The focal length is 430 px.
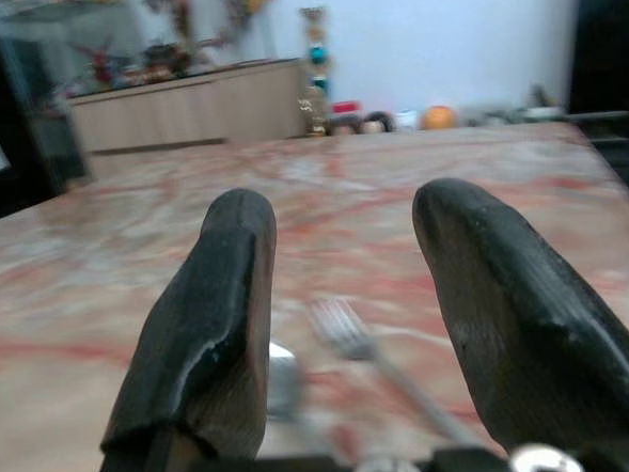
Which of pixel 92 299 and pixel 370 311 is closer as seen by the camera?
pixel 370 311

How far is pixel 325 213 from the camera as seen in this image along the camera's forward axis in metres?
0.51

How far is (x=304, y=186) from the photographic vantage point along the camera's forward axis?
2.032 ft

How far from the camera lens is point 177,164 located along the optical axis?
0.89 meters

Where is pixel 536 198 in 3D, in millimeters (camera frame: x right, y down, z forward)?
(241, -42, 466)

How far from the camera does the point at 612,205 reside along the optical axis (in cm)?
42.3

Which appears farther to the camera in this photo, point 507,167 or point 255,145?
point 255,145

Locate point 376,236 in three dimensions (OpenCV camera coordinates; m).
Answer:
(0.061, 0.000, 0.428)

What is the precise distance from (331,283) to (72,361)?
20.1cm

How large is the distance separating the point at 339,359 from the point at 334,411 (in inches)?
1.60

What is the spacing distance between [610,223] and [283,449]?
1.154 ft

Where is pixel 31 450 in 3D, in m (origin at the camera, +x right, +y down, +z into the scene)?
(-0.155, 0.117, 0.231)

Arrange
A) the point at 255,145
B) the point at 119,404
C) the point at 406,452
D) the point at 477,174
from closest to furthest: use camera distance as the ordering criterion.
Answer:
the point at 119,404, the point at 406,452, the point at 477,174, the point at 255,145

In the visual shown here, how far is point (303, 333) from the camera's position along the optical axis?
0.965 ft

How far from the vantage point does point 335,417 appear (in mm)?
226

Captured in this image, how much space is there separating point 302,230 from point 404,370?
24.2 centimetres

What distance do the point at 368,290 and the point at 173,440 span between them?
284 millimetres

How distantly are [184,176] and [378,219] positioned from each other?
1.506ft

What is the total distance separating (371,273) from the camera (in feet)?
1.18

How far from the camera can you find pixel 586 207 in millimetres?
425

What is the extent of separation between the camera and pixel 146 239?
0.51m

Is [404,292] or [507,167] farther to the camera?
[507,167]

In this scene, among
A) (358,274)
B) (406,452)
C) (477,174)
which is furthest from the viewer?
(477,174)
